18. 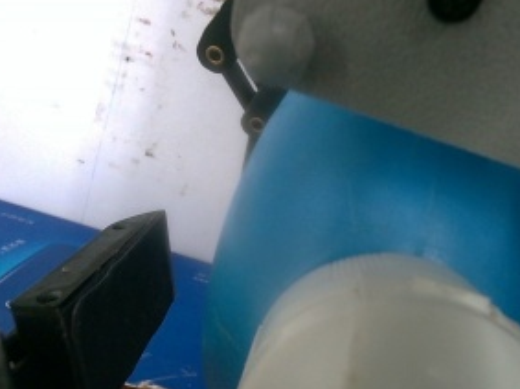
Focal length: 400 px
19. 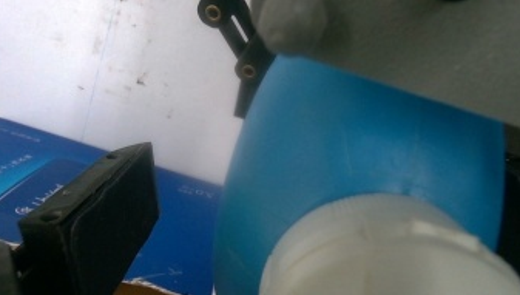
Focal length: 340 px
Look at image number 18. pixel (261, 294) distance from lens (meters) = 0.073
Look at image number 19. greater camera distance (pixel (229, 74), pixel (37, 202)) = pixel (229, 74)
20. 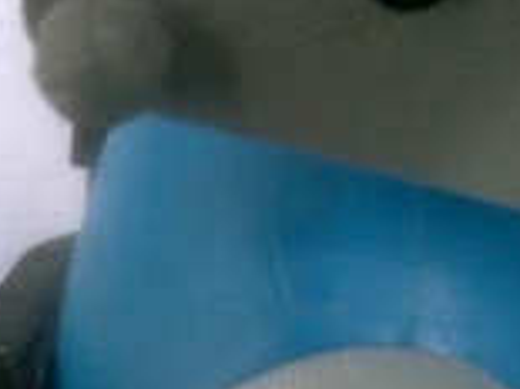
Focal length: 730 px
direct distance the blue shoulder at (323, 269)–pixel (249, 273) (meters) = 0.007
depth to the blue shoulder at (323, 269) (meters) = 0.068
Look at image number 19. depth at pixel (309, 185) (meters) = 0.065
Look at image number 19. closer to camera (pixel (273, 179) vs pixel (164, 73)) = pixel (273, 179)
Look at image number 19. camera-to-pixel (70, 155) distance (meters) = 0.313
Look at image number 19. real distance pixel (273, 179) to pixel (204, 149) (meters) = 0.285
